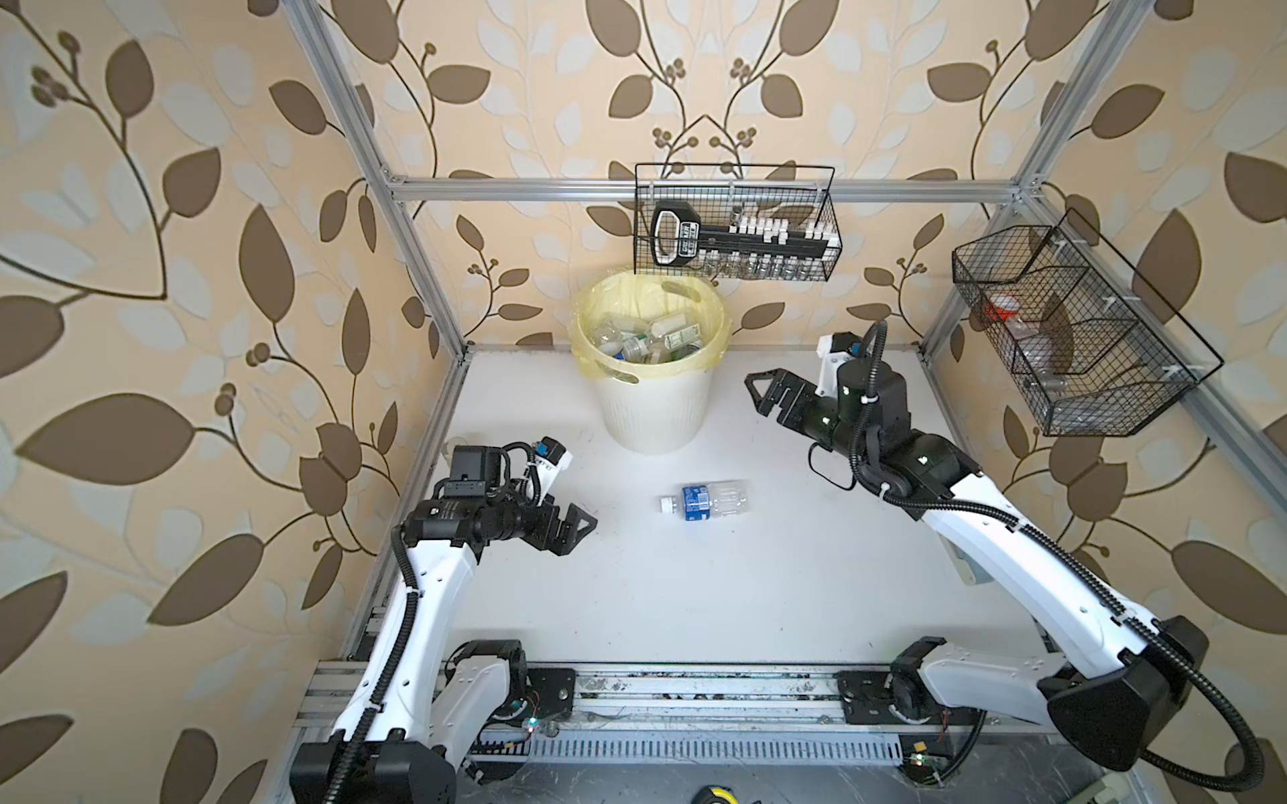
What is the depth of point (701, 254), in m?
0.88
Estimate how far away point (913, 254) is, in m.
1.05
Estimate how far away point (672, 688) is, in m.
0.77
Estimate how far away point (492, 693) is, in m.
0.61
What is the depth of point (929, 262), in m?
1.05
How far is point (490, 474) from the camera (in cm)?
62.7
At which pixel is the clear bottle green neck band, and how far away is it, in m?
(689, 337), 0.957 m
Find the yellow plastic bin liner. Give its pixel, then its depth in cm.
(647, 294), 99.4 cm
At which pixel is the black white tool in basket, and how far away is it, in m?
(679, 237), 0.848 m
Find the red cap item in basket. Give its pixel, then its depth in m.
(1005, 307), 0.817 m
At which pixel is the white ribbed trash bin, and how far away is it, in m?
(655, 415), 0.919 m
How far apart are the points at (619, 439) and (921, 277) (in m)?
0.75
